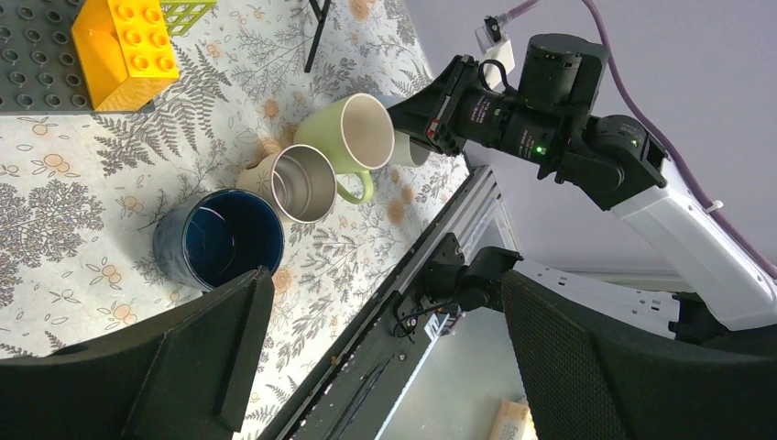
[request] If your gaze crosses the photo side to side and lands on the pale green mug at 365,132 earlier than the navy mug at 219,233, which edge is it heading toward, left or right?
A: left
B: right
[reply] A
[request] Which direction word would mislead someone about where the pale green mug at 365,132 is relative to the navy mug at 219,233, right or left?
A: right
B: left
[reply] B
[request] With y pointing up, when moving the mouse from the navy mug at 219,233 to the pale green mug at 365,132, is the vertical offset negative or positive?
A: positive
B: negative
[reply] A
